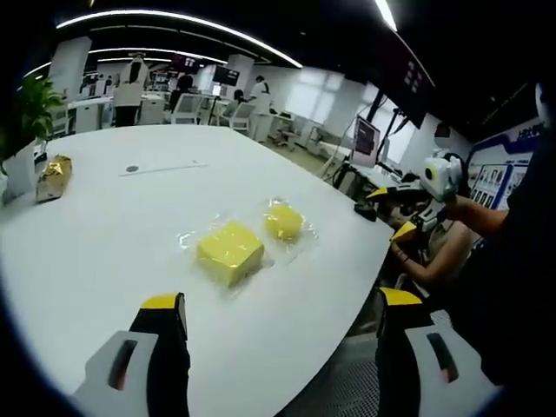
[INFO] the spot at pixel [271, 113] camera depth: 422.6 centimeters
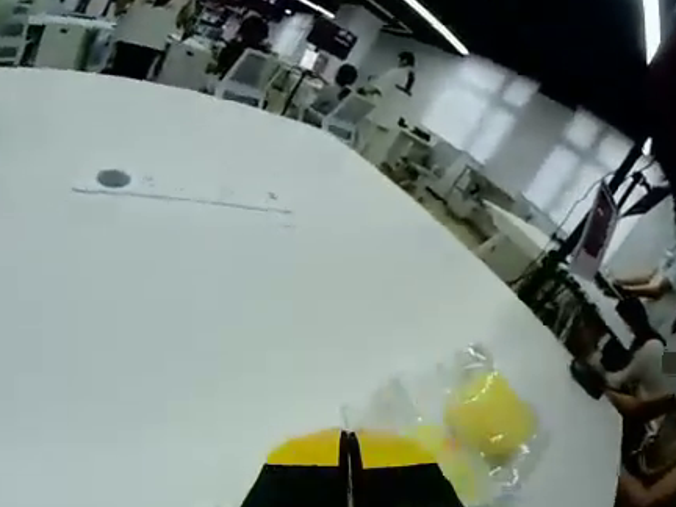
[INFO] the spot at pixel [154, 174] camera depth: 34.4 centimeters
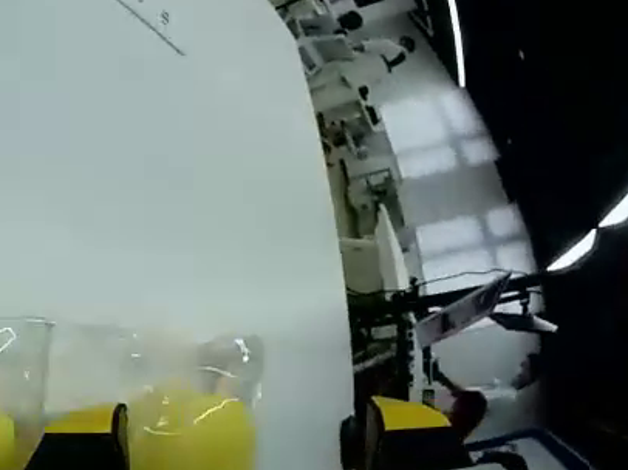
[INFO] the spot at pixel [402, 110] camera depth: 503.0 centimeters
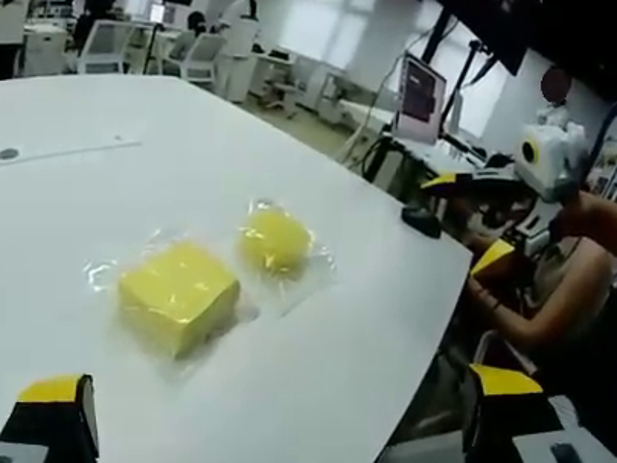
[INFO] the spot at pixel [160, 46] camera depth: 314.2 centimeters
